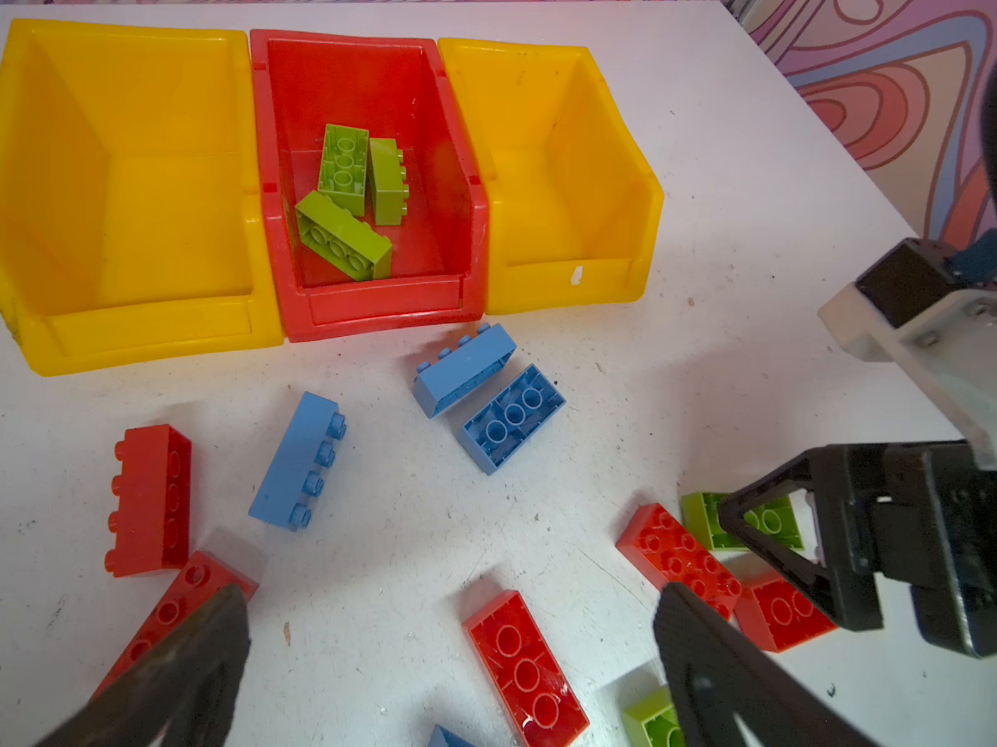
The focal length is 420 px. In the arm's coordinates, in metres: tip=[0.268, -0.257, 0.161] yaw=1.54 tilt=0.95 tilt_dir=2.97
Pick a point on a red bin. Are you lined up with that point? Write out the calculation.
Red bin: at (367, 73)
Spot straight below the gripper: (392, 605)
Error right in the picture ≈ -0.041 m
Error up in the picture ≈ 0.305 m
Picture right, in the arm's axes = (cos(yaw), sin(yaw)) = (cos(1.54), sin(1.54)) = (0.031, 1.000)
Picture up, in the arm's axes = (-sin(yaw), cos(yaw)) = (-1.000, 0.031)
Move = error right * picture right + error up * picture up = -0.041 * (0.031, 1.000) + 0.305 * (-1.000, 0.031) = (-0.306, -0.032) m
Goal = tip + move = (0.268, -0.257) + (-0.306, -0.032) = (-0.038, -0.289) m
Distance to move = sqrt((-0.306)^2 + (-0.032)^2) = 0.308 m
Lined up (within 0.02 m)? 0.308 >= 0.02, so no
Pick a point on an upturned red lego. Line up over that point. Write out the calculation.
Upturned red lego: at (523, 665)
Spot straight below the gripper: (392, 605)
Error right in the picture ≈ 0.064 m
Error up in the picture ≈ -0.025 m
Picture right, in the arm's axes = (cos(yaw), sin(yaw)) = (cos(1.54), sin(1.54)) = (0.031, 1.000)
Picture up, in the arm's axes = (-sin(yaw), cos(yaw)) = (-1.000, 0.031)
Move = error right * picture right + error up * picture up = 0.064 * (0.031, 1.000) + (-0.025) * (-1.000, 0.031) = (0.027, 0.063) m
Goal = tip + move = (0.268, -0.257) + (0.027, 0.063) = (0.295, -0.194) m
Distance to move = sqrt(0.027^2 + 0.063^2) = 0.069 m
Lined up already (within 0.02 m)? 0.069 >= 0.02, so no
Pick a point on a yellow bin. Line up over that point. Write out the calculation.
Yellow bin: at (61, 216)
Spot straight below the gripper: (392, 605)
Error right in the picture ≈ -0.199 m
Error up in the picture ≈ 0.183 m
Picture right, in the arm's axes = (cos(yaw), sin(yaw)) = (cos(1.54), sin(1.54)) = (0.031, 1.000)
Picture up, in the arm's axes = (-sin(yaw), cos(yaw)) = (-1.000, 0.031)
Move = error right * picture right + error up * picture up = -0.199 * (0.031, 1.000) + 0.183 * (-1.000, 0.031) = (-0.189, -0.193) m
Goal = tip + move = (0.268, -0.257) + (-0.189, -0.193) = (0.079, -0.450) m
Distance to move = sqrt((-0.189)^2 + (-0.193)^2) = 0.270 m
Lined up already (within 0.02 m)? 0.270 >= 0.02, so no
